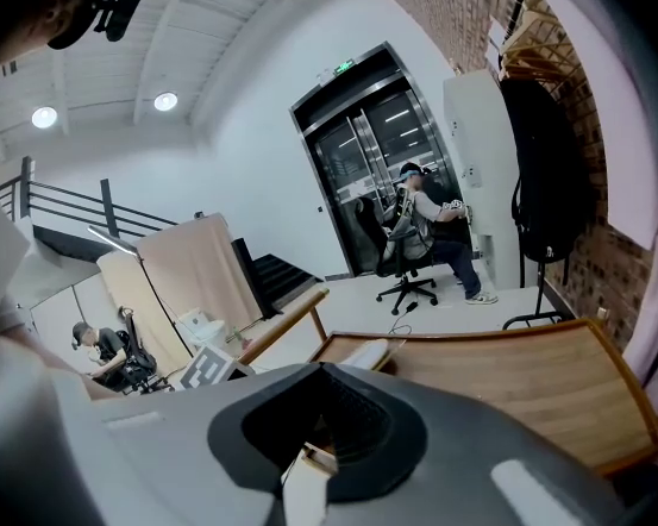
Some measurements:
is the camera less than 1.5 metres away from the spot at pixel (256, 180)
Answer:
Nope.
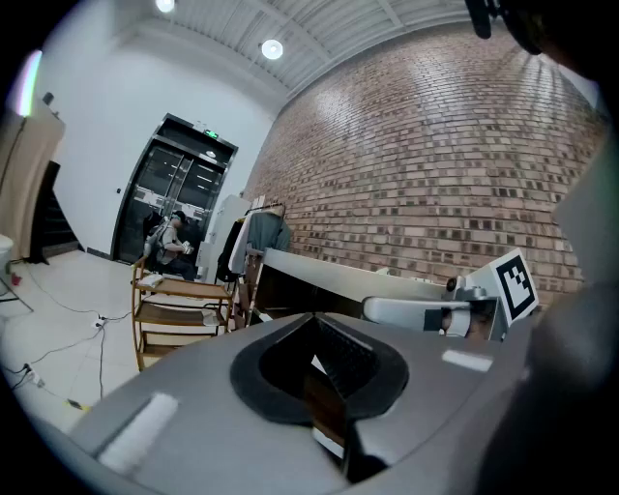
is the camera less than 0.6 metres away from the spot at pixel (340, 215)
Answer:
Nope.
